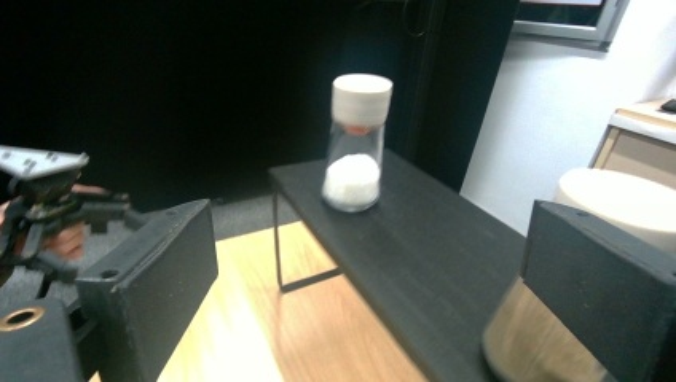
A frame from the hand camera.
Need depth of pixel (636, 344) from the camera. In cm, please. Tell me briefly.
The z-distance from the camera to pixel (636, 344) is 6.6 centimetres.
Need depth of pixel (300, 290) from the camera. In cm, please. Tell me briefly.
The z-distance from the camera to pixel (300, 290) is 62.6 centimetres.
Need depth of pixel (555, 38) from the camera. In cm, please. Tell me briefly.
The z-distance from the camera to pixel (555, 38) is 143.4 centimetres.
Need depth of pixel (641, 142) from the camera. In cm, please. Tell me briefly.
The z-distance from the camera to pixel (641, 142) is 126.5 centimetres.
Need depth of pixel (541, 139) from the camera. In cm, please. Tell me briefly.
The z-distance from the camera to pixel (541, 139) is 156.3 centimetres.
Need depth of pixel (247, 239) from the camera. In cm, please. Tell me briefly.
The z-distance from the camera to pixel (247, 239) is 75.1 centimetres.
